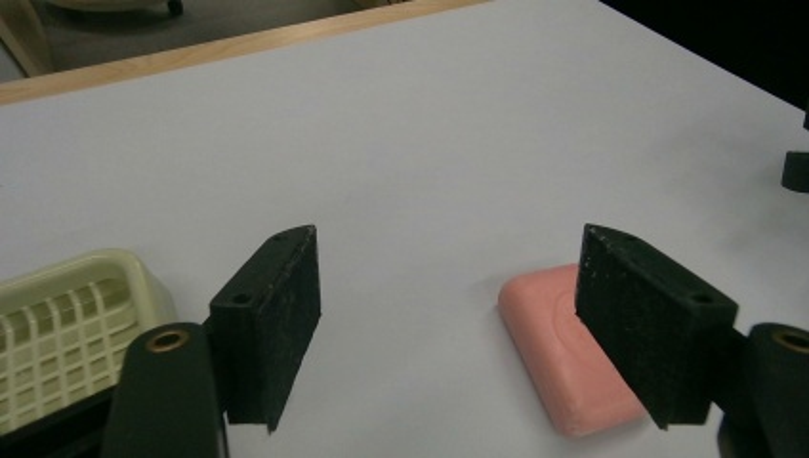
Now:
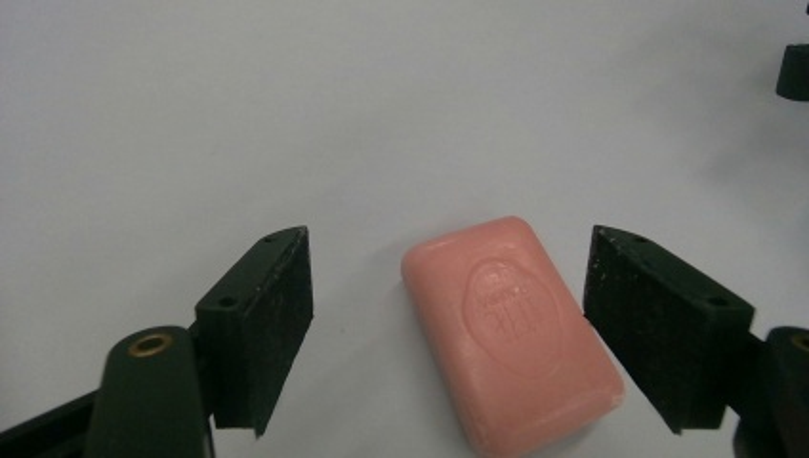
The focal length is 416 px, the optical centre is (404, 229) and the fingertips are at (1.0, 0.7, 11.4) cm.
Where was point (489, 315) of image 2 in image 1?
[572, 328]
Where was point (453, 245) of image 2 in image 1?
[544, 278]
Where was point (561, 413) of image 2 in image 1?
[629, 401]
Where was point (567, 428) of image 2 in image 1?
[632, 414]
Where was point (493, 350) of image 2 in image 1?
[577, 352]
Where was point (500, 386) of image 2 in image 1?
[584, 378]
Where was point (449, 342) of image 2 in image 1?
[542, 345]
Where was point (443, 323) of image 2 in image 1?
[538, 332]
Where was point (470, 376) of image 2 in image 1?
[561, 369]
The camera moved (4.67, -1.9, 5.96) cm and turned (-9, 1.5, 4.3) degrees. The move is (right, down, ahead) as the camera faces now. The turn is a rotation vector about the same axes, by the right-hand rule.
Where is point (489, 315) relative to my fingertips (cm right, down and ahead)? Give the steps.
Match in image 1: (572, 328)
Lens distortion: small
Without the rotation = (572, 328) rotated by (9, -1.5, -4.3) degrees = (560, 248)
Shift in x = 560 - 489 = 71 px
Pixels from centre = 560 - 404 = 156 px
Depth = (focal length × move right - pixels from centre × move ahead) / shift = (416 × 4.67 - 156 × 5.96) / 71 = (1942.72 - 929.76) / 71 = 1012.96 / 71 = 14.3 cm
Right of the camera = (x - centre x) × depth / focal length = (489 - 404) × 14.3 / 416 = 2.9 cm
Down from the camera = (y - centre y) × depth / focal length = (315 - 229) × 14.3 / 416 = 3.0 cm
Offset = (right, down, depth) - fingertips = (2.9, 3.0, 14.3) - (1.0, 0.7, 11.4) = (1.9, 2.3, 2.9) cm
If I closed now, would that point be between the fingertips? no
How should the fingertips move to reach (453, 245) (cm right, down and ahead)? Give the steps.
Match in image 1: (544, 278)
Lens distortion: small
Without the rotation = (544, 278) rotated by (9, -1.5, -4.3) degrees = (532, 202)
Shift in x = 532 - 453 = 79 px
Pixels from centre = 532 - 404 = 128 px
Depth = (focal length × move right - pixels from centre × move ahead) / shift = (416 × 4.67 - 128 × 5.96) / 79 = (1942.72 - 762.88) / 79 = 1179.84 / 79 = 14.9 cm
Right of the camera = (x - centre x) × depth / focal length = (453 - 404) × 14.9 / 416 = 1.8 cm
Down from the camera = (y - centre y) × depth / focal length = (245 - 229) × 14.9 / 416 = 0.6 cm
Offset = (right, down, depth) - fingertips = (1.8, 0.6, 14.9) - (1.0, 0.7, 11.4) = (0.8, -0.1, 3.5) cm
If I closed now, would that point be between the fingertips? no
